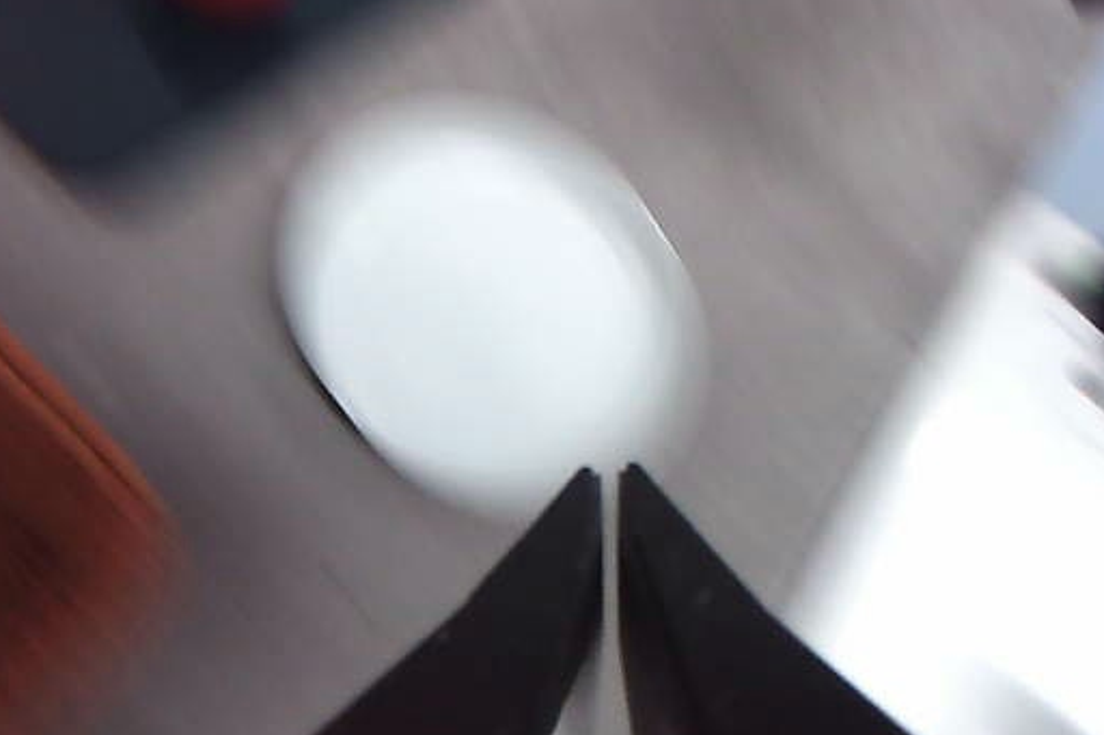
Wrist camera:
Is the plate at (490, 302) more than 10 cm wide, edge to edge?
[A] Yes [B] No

A

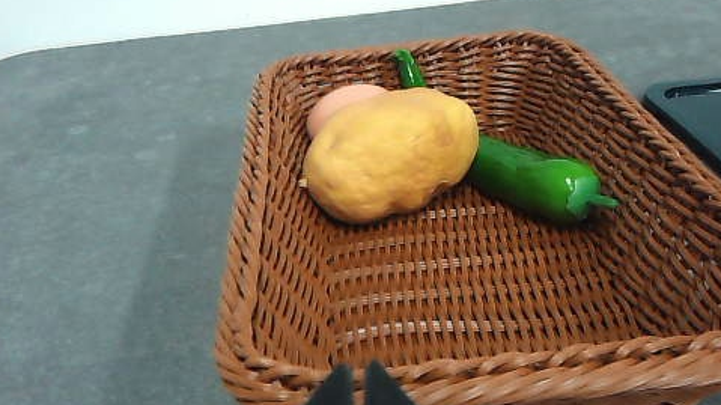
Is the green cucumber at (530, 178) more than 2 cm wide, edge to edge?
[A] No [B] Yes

B

